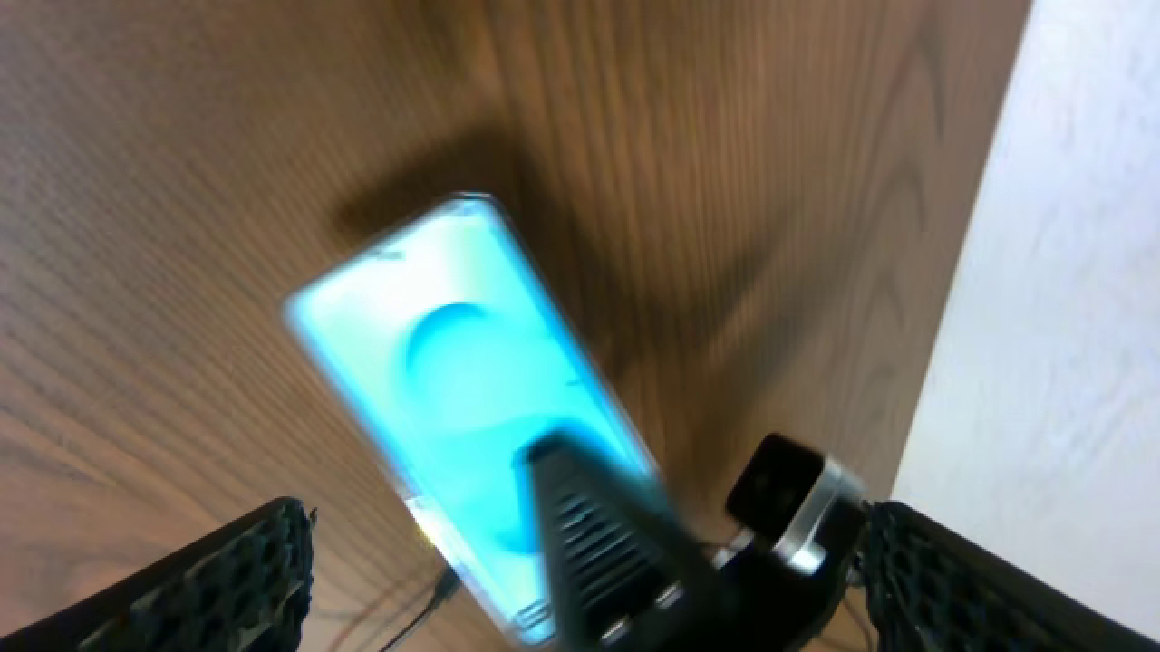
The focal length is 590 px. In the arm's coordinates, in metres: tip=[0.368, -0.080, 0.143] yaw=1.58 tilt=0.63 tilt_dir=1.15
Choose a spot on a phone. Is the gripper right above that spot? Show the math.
Phone: pixel (428, 325)
Spot straight below the gripper: (324, 176)
Error right in the picture ≈ 0.010 m
Error up in the picture ≈ -0.032 m
Picture right, in the arm's axes = (cos(yaw), sin(yaw)) = (cos(1.58), sin(1.58)) = (-0.009, 1.000)
Picture up, in the arm's axes = (-sin(yaw), cos(yaw)) = (-1.000, -0.009)
Move = error right * picture right + error up * picture up = 0.010 * (-0.009, 1.000) + (-0.032) * (-1.000, -0.009) = (0.032, 0.010) m
Target = tip + move = (0.368, -0.080) + (0.032, 0.010) = (0.400, -0.070) m
Distance to move = sqrt(0.032^2 + 0.010^2) = 0.034 m
Lined up (within 0.02 m)? 0.034 >= 0.02, so no
